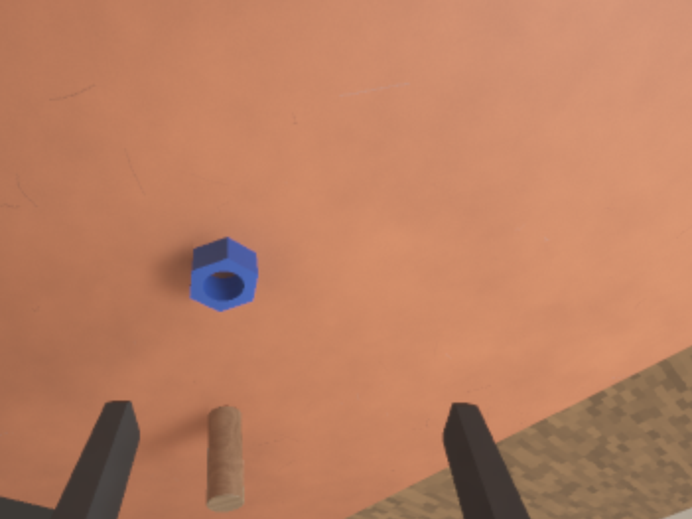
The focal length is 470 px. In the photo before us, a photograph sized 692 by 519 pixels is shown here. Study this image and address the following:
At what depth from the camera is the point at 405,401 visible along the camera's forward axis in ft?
0.95

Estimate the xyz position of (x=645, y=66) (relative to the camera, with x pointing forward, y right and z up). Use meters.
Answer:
(0.173, 0.104, 0.068)

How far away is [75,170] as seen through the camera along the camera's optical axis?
15.0 cm

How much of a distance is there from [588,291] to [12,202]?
261 millimetres

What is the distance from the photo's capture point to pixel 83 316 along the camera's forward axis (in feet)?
0.64

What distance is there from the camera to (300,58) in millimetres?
143

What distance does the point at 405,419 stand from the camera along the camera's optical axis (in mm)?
303

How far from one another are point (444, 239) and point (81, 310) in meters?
0.16

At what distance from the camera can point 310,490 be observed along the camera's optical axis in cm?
34.6

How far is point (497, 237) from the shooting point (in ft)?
0.70

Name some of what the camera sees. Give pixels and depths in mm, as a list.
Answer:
- cylinder (225, 460): 235 mm
- nut (229, 287): 192 mm

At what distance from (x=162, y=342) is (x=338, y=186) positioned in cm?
11.4

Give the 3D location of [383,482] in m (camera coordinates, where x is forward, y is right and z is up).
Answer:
(0.358, 0.025, -0.162)

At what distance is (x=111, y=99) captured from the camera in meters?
0.14
